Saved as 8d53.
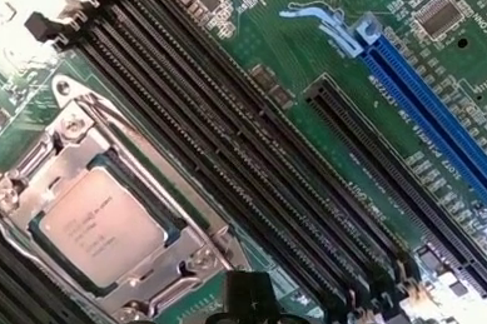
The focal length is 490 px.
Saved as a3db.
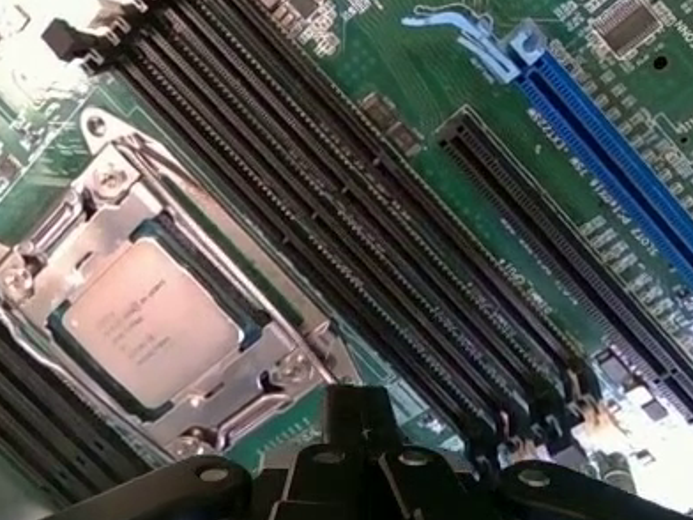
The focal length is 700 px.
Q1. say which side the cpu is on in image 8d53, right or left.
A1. Left

